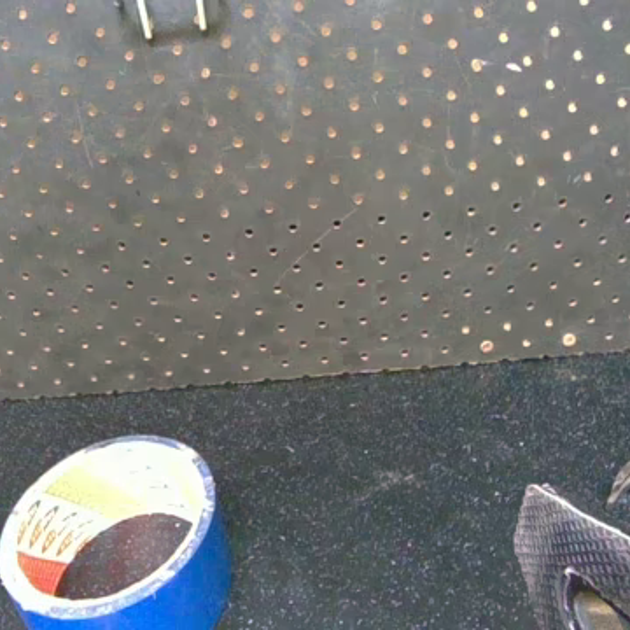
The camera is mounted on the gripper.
[request] how far sideways is the tape from the tool tip
Measure in centimetres.
[reply] left by 7.3 cm
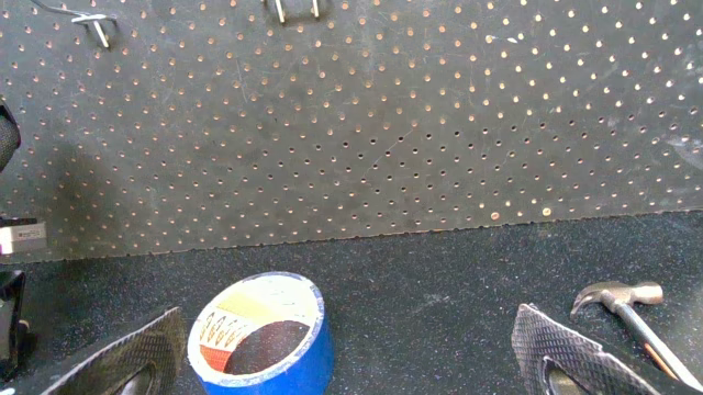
[request] how far sideways is the pegboard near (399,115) from the tool tip
Measure in centimetres.
[reply] right by 4.0 cm
